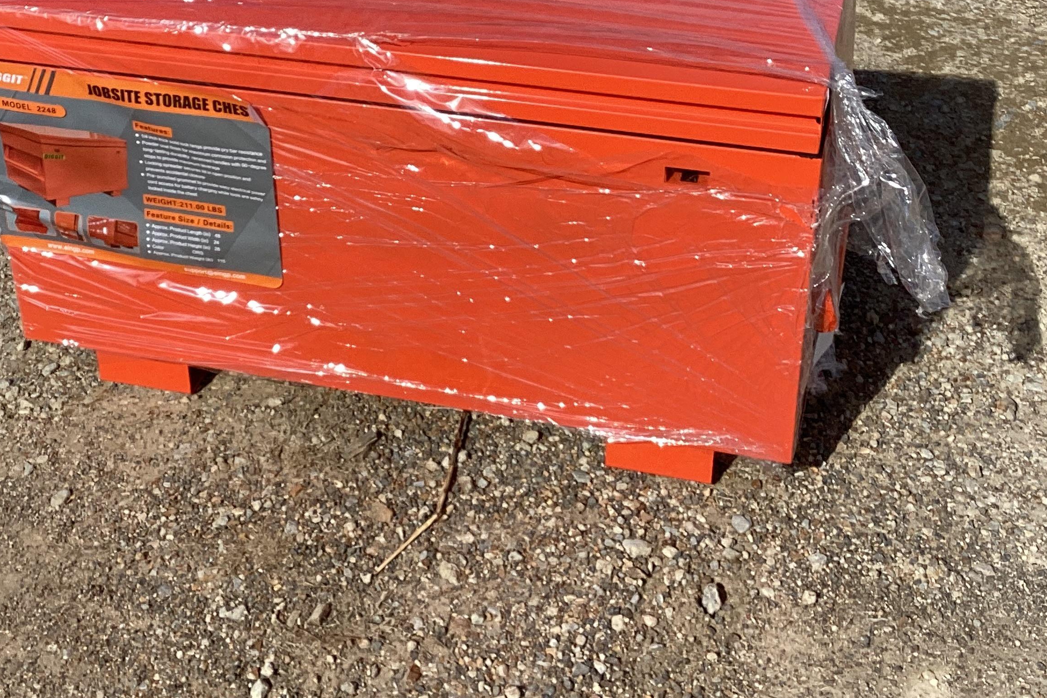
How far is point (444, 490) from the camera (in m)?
2.566
